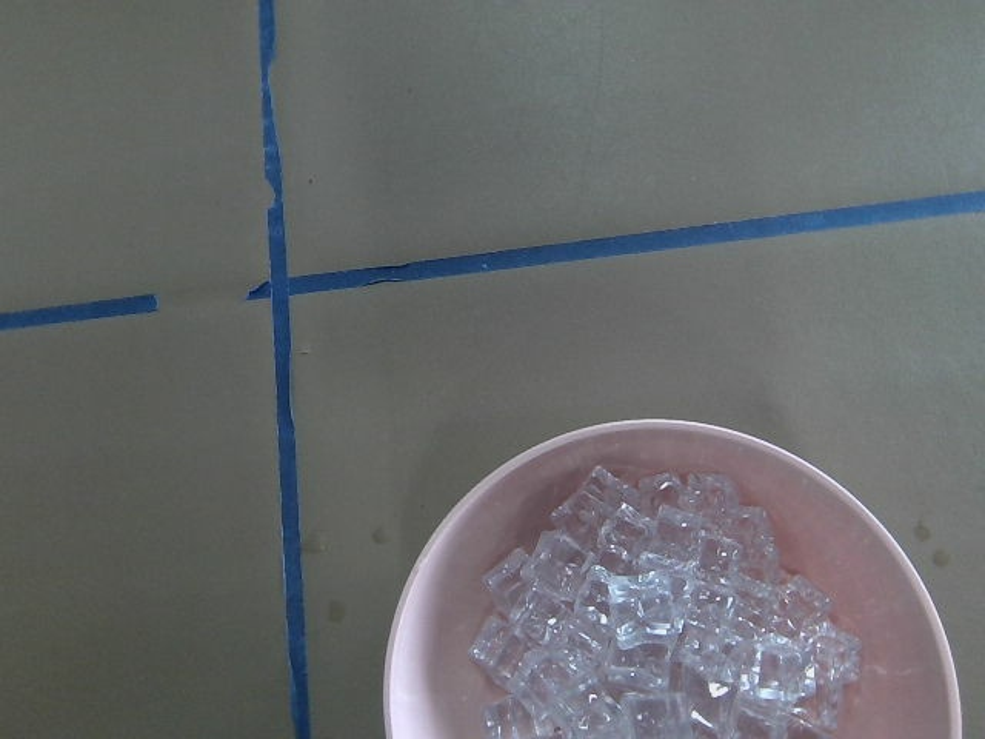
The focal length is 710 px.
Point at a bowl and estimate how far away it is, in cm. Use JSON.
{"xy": [833, 542], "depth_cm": 28.1}
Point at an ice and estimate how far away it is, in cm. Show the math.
Location: (504, 581)
Edge pixels: (499, 565), (522, 593)
Size in the image = √((522 - 499)² + (593 - 565)²) = 36 px
Physical size ≈ 1.6 cm
Depth = focal length × physical size / size in the image = 710 × 1.6 / 36 = 31.6 cm
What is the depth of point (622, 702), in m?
0.301
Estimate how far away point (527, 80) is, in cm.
38.7
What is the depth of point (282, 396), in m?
0.385
